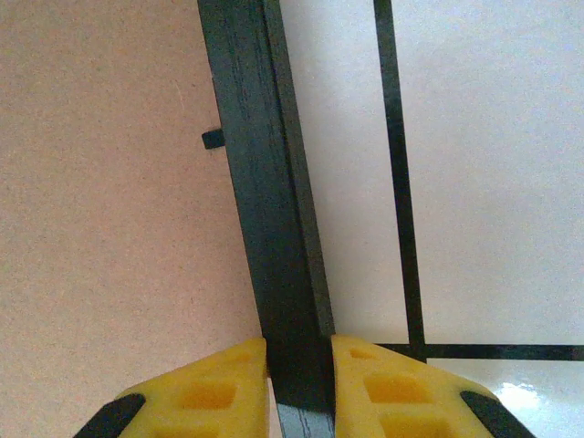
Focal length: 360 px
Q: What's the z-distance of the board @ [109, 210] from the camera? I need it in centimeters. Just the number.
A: 11.4
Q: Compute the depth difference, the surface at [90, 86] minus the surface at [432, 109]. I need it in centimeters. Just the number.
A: 2.5
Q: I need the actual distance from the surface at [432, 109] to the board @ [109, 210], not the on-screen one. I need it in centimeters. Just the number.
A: 9.8
